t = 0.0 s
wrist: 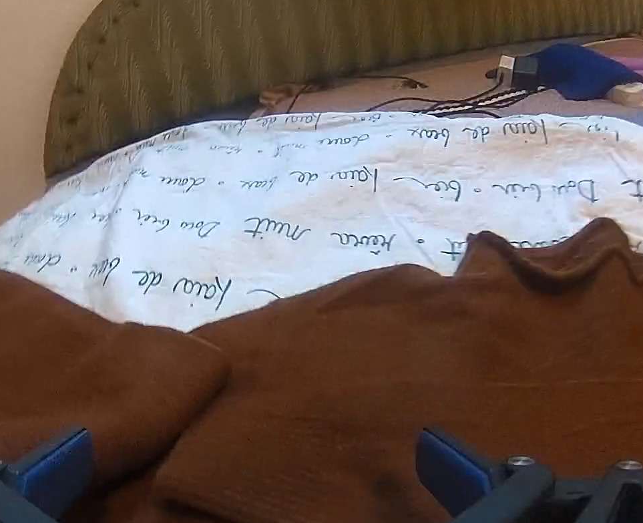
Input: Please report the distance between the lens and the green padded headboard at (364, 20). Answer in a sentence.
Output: The camera is 94.4 centimetres from the green padded headboard at (364, 20).
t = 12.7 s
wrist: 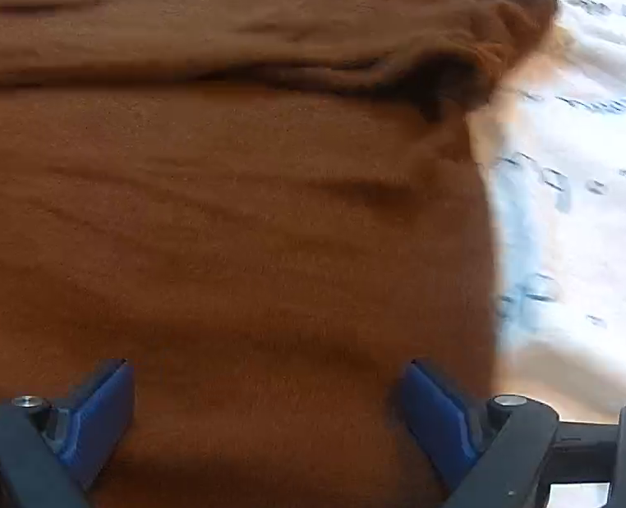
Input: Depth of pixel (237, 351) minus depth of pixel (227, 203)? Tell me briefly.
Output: Roughly -4.1 centimetres.
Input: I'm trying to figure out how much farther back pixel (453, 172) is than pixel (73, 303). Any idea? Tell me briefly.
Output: Looks like 3.4 centimetres.
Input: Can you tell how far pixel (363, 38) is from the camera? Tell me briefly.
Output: Estimated at 28.2 centimetres.
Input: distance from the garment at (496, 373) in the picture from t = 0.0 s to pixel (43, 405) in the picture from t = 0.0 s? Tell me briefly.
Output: 22.0 centimetres
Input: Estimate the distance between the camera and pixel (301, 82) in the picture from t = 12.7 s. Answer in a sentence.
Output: That's 26.7 centimetres.
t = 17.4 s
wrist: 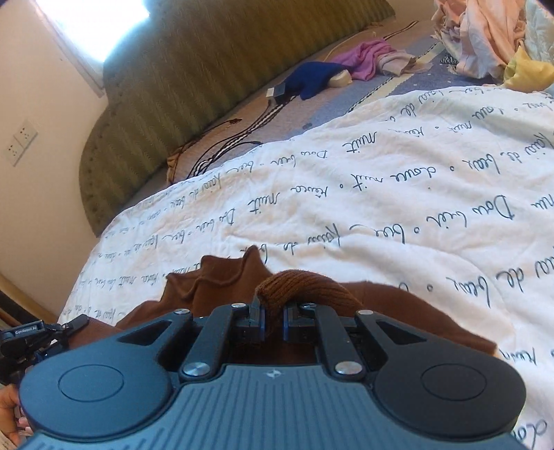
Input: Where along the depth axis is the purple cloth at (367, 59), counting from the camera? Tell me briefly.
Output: Looks like 57.2 centimetres.
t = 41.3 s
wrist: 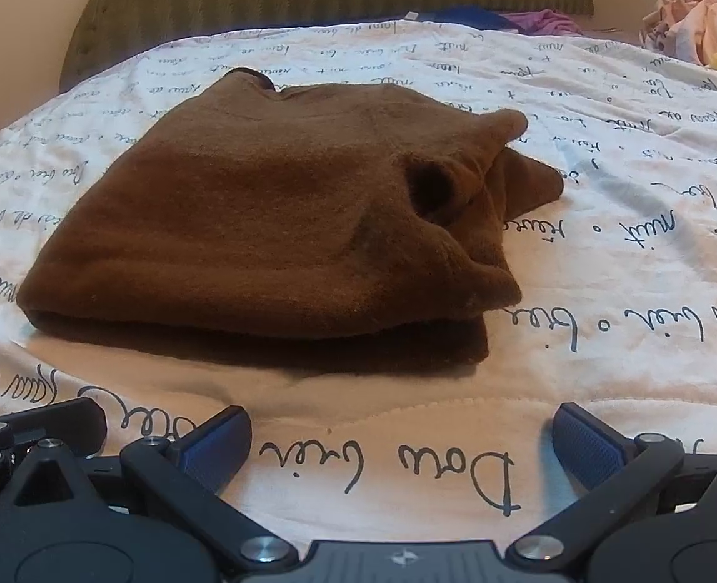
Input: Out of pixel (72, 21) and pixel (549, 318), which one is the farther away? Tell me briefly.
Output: Pixel (72, 21), I'd say.
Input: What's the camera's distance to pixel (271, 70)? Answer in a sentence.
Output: I'd say 50.3 centimetres.
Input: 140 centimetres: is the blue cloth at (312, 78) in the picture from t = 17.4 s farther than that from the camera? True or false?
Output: False.
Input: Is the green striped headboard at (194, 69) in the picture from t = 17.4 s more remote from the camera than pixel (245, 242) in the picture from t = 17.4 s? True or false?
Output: True.
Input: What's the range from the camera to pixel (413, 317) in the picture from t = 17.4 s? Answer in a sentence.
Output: I'd say 14.6 centimetres.
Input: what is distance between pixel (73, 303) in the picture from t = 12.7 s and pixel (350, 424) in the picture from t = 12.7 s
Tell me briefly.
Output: approx 9.5 centimetres
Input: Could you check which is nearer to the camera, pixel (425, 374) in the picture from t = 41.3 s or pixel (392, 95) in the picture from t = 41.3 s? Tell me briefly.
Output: Going with pixel (425, 374) in the picture from t = 41.3 s.
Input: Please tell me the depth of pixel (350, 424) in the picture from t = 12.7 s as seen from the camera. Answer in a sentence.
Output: The camera is 15.3 centimetres from pixel (350, 424) in the picture from t = 12.7 s.
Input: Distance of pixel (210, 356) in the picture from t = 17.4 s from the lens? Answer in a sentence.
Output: The camera is 6.2 centimetres from pixel (210, 356) in the picture from t = 17.4 s.
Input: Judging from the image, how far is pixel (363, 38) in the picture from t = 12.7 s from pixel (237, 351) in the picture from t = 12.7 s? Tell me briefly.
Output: About 17.7 centimetres, straight-line.
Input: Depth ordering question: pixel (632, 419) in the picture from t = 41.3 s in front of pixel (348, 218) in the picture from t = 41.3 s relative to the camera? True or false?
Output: True.
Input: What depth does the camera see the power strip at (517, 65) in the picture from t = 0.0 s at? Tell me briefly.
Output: 78.5 centimetres or so.
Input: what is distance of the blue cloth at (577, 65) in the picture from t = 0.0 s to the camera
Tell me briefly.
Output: Close to 73.9 centimetres.
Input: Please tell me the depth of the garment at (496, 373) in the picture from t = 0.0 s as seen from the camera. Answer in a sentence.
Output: The camera is 20.7 centimetres from the garment at (496, 373) in the picture from t = 0.0 s.
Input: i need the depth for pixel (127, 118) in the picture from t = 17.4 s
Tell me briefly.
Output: 76.7 centimetres.
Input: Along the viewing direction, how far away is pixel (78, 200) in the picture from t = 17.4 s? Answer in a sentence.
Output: It's roughly 78.9 centimetres from the lens.
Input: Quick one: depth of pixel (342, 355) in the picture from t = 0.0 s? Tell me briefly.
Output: About 23.0 centimetres from the camera.
